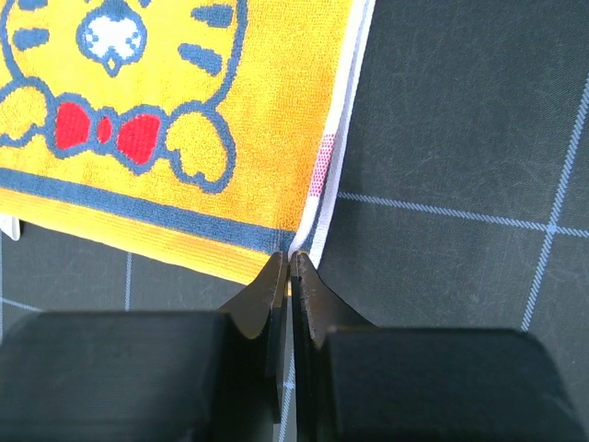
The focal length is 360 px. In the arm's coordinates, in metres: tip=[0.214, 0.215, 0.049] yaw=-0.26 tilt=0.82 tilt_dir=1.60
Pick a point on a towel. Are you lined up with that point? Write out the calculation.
Towel: at (175, 131)
Going straight down, the gripper lands at: (289, 264)
Offset right in the image ≈ -0.069 m
Offset up in the image ≈ 0.060 m
Image right, in the arm's axes = (cos(yaw), sin(yaw)) = (cos(-0.26), sin(-0.26)) = (0.966, -0.257)
Image up, in the arm's axes = (-sin(yaw), cos(yaw)) = (0.257, 0.966)
Move = offset right · image right + offset up · image up = -0.069 · (0.966, -0.257) + 0.060 · (0.257, 0.966) = (-0.051, 0.076) m
Target = tip + move = (0.214, 0.215) + (-0.051, 0.076) = (0.163, 0.291) m
Length of the move = √((-0.051)² + 0.076²) = 0.092 m
Lined up (within 0.02 m)? 0.092 ≥ 0.02, so no
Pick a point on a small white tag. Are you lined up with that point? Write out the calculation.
Small white tag: at (9, 223)
Going straight down, the gripper lands at: (289, 264)
Offset right in the image ≈ -0.199 m
Offset up in the image ≈ 0.008 m
Image right, in the arm's axes = (cos(yaw), sin(yaw)) = (cos(-0.26), sin(-0.26)) = (0.966, -0.257)
Image up, in the arm's axes = (-sin(yaw), cos(yaw)) = (0.257, 0.966)
Move = offset right · image right + offset up · image up = -0.199 · (0.966, -0.257) + 0.008 · (0.257, 0.966) = (-0.190, 0.059) m
Target = tip + move = (0.214, 0.215) + (-0.190, 0.059) = (0.024, 0.274) m
Length of the move = √((-0.190)² + 0.059²) = 0.199 m
Lined up (within 0.02 m)? 0.199 ≥ 0.02, so no
